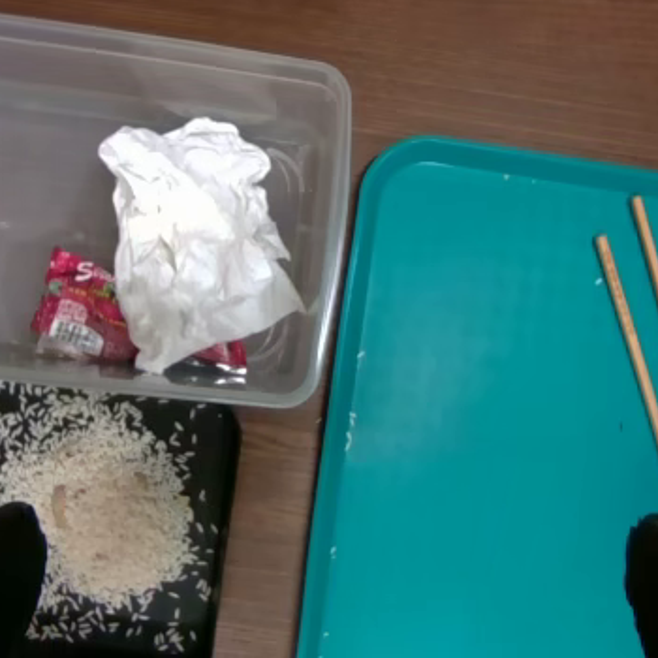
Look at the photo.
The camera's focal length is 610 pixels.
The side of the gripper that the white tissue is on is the left.
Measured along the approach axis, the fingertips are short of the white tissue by 27 cm.
